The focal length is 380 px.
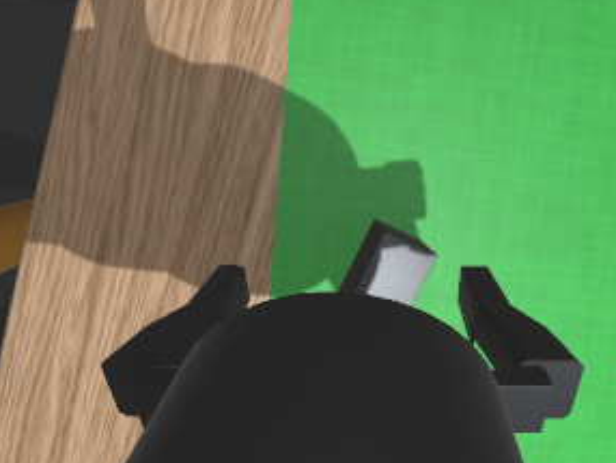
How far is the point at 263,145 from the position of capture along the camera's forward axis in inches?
7.16

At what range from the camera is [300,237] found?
19.2 centimetres

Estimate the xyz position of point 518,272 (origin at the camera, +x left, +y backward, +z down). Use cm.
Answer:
(-11.7, -19.7, 2.2)

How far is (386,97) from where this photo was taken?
0.175m

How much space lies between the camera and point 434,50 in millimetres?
169

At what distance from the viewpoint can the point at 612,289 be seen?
200 millimetres

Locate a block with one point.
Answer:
(388, 265)

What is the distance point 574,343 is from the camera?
208 millimetres

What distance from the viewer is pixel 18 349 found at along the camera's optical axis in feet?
0.675

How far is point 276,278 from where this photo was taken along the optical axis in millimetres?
197

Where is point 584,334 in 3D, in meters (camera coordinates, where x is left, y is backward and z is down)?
(-0.164, -0.207, 0.060)
